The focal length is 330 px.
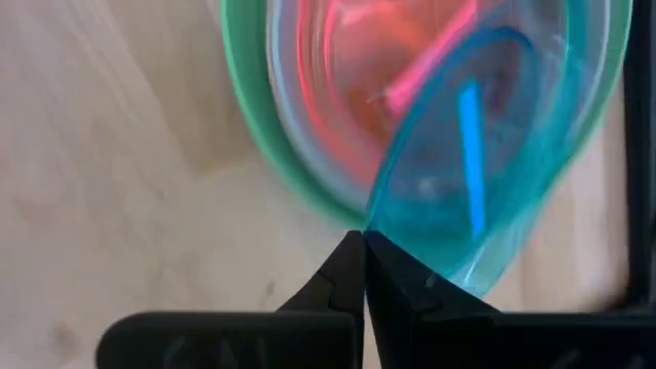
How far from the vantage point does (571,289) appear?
0.330 m

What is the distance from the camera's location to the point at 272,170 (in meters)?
0.218

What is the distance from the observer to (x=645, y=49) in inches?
10.37

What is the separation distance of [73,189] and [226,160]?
3.41 inches

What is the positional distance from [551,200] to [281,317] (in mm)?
328

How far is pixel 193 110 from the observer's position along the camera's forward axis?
0.639ft

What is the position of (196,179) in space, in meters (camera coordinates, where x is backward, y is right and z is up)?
(-0.205, -0.083, 0.003)

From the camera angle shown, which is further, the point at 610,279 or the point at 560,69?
the point at 610,279

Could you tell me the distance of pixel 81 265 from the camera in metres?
0.199

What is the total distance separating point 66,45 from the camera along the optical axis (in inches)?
6.69

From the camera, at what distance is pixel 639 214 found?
319 mm

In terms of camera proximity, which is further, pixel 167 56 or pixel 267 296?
pixel 267 296

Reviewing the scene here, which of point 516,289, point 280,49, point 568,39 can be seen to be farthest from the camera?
point 516,289

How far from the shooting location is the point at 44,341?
0.670 ft

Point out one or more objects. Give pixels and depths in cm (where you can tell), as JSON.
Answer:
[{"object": "translucent cyan plate", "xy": [472, 154]}, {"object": "translucent hot pink plate", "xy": [358, 62], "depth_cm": 20.0}]

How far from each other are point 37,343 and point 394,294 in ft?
0.817

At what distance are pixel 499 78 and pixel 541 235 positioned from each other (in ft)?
0.561

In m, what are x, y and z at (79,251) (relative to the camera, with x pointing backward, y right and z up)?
(-0.197, -0.151, -0.041)
